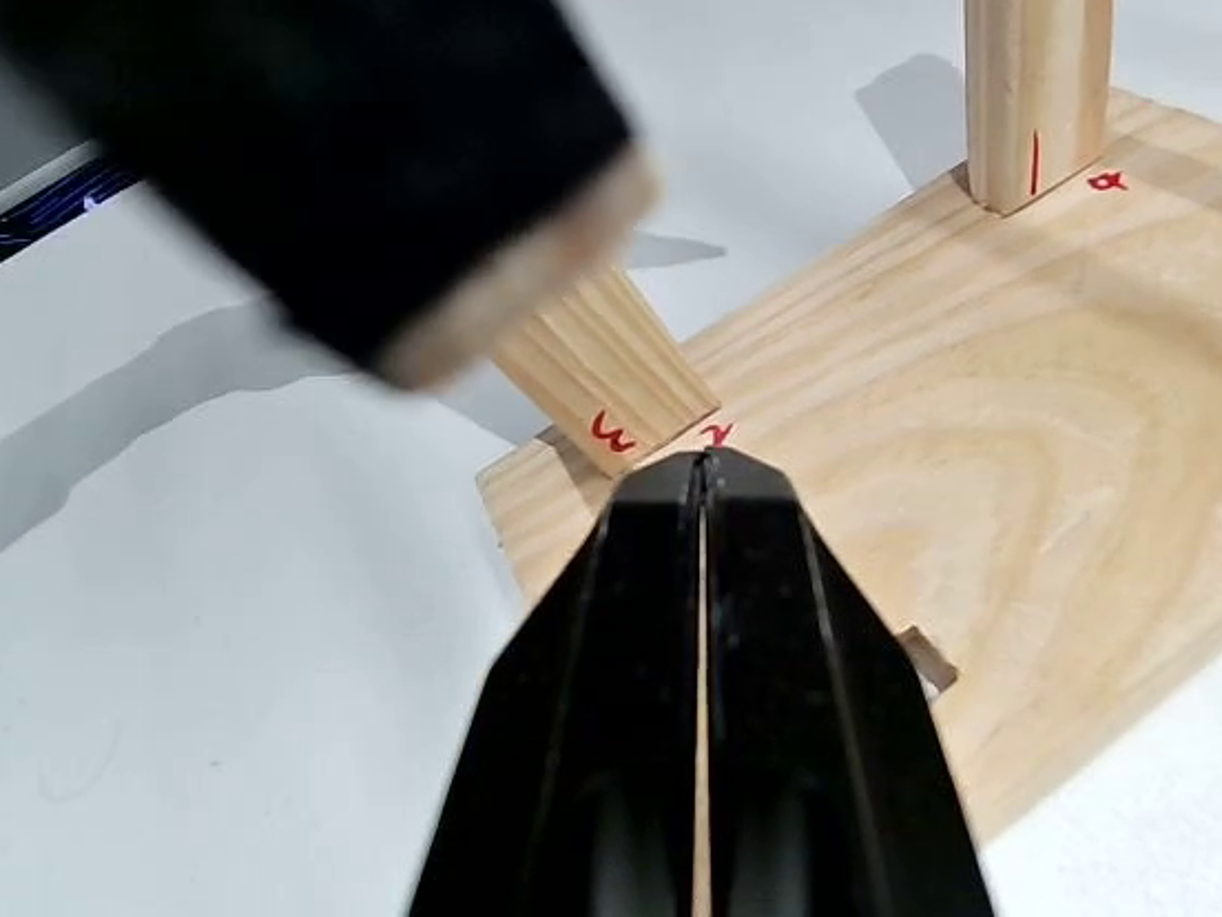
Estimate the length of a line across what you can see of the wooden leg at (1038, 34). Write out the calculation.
True size ≈ 3.9 cm
Edges: (966, 34), (1110, 34)
Size in pixels = 1110 − 966 = 144 px
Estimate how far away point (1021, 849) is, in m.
0.126
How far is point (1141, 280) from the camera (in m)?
0.175
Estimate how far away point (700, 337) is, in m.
0.217
